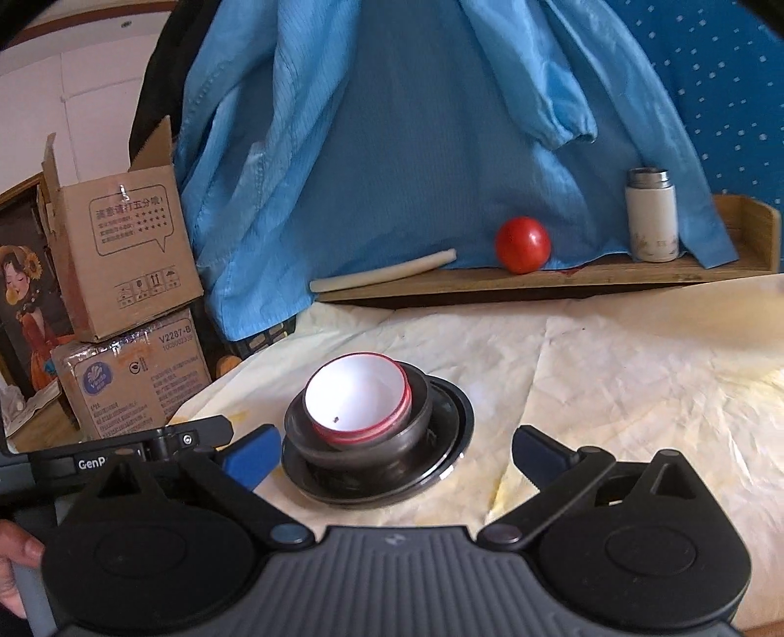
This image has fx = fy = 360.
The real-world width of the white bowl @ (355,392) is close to 8.7 cm.
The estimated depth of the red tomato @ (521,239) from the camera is 40.3 cm.
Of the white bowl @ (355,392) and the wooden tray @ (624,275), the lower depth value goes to the white bowl.
